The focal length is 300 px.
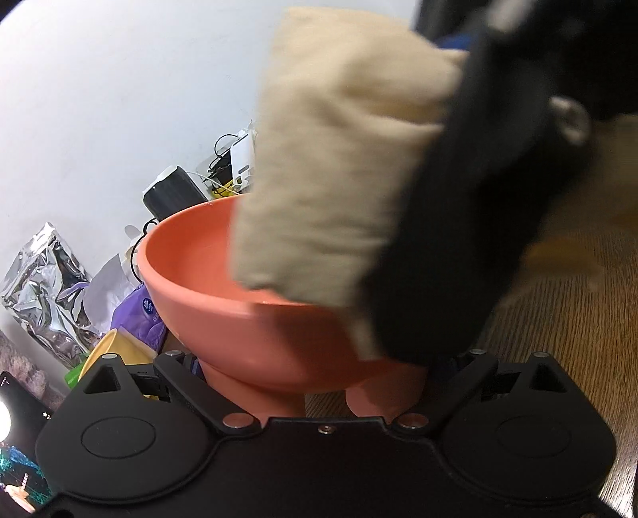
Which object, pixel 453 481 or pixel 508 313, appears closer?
pixel 453 481

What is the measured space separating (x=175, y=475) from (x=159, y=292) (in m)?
0.046

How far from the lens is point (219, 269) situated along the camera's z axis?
0.508 feet

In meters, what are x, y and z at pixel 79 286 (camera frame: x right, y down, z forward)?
(-0.471, 0.045, 0.422)

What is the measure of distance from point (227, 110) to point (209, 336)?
738 millimetres

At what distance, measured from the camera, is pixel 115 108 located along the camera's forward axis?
0.463 metres

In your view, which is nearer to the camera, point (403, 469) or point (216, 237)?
point (403, 469)

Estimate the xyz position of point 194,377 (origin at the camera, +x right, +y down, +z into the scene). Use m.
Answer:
(-0.038, 0.033, 0.076)

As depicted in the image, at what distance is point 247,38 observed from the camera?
64.1 centimetres

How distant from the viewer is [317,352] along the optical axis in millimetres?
66

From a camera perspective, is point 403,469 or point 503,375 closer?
point 403,469

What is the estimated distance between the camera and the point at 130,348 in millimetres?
296

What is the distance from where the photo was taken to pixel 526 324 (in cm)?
13.2

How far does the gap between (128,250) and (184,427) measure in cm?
57.6

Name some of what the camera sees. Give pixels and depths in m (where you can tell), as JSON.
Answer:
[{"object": "cloth", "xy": [331, 167], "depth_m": 0.034}, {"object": "salmon-coloured bowl", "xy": [207, 287]}]

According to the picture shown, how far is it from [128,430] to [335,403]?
135 millimetres

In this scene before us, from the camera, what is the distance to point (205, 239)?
0.153 metres

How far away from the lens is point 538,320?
0.128m
